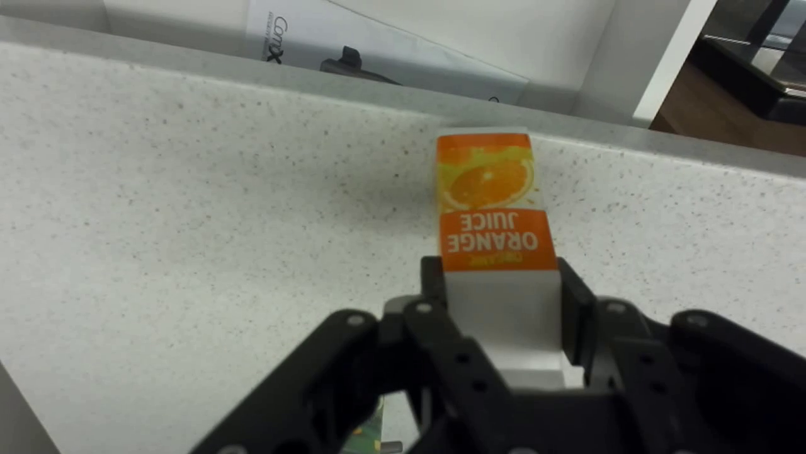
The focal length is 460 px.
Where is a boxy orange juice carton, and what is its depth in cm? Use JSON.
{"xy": [496, 246], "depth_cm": 16.2}
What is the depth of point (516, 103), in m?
0.359
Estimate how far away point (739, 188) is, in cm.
22.2
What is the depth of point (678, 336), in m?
0.118
